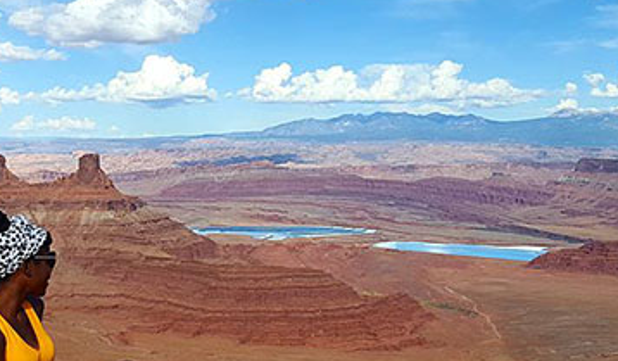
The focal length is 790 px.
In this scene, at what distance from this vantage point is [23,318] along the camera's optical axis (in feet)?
14.9

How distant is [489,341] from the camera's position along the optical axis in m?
50.0

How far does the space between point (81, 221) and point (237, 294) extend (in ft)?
79.7

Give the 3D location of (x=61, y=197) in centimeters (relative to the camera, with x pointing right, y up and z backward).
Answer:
(-2341, -161, -7307)

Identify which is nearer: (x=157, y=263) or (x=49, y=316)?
(x=49, y=316)

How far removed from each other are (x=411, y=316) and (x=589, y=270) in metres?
33.9

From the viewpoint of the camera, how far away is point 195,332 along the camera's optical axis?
153ft

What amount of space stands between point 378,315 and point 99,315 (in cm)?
1806

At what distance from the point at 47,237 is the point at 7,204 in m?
71.7

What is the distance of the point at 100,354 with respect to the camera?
39.8 metres

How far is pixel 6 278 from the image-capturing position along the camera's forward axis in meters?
4.47

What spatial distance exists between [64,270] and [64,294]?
8.01 metres

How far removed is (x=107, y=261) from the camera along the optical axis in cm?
6387

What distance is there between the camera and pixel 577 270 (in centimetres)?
8003

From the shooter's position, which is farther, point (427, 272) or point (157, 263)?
point (427, 272)

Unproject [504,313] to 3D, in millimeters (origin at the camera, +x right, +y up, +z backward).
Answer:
(14081, -9719, -59410)

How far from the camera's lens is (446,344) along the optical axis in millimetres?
48161

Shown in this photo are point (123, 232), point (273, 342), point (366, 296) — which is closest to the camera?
point (273, 342)

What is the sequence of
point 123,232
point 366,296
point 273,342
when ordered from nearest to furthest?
point 273,342 → point 366,296 → point 123,232

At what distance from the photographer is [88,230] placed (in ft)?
229

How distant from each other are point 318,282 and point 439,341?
944cm

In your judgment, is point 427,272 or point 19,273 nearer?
point 19,273

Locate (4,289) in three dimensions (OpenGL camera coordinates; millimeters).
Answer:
(-1785, -637, -4467)
